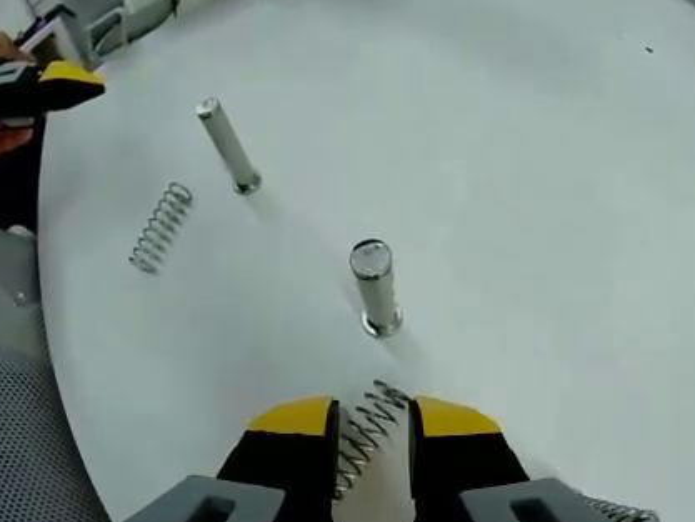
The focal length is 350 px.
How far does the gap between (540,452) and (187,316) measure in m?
0.168

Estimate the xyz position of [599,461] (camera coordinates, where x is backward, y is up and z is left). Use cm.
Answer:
(-10.2, -8.5, -10.3)

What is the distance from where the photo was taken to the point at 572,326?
13.1 cm

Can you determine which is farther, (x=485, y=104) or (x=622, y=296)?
(x=485, y=104)

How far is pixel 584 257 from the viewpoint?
0.144 metres

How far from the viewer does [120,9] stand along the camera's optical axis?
1.285 metres

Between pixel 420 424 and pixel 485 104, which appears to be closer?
pixel 420 424

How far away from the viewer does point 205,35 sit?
1.028ft

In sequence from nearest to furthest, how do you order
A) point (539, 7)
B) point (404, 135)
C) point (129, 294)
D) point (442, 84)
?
point (129, 294) → point (404, 135) → point (442, 84) → point (539, 7)

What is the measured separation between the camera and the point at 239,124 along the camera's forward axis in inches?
8.65

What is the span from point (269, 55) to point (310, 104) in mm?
94

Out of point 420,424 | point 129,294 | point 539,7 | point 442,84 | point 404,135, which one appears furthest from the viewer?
point 539,7

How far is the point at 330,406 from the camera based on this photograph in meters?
0.098

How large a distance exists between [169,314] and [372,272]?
4.67 inches

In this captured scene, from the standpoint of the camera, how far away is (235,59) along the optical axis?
0.269 metres

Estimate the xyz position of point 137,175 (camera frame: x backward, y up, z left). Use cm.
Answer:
(-21.3, 5.8, 14.9)

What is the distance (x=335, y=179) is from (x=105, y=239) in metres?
0.154

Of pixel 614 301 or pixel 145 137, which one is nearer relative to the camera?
pixel 614 301

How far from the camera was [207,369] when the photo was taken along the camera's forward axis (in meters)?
0.145

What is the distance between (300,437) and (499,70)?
261 mm

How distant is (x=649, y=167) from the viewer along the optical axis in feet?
0.534

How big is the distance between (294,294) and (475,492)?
0.116 metres

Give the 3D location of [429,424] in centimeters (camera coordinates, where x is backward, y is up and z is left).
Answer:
(-8.6, -4.4, -2.1)
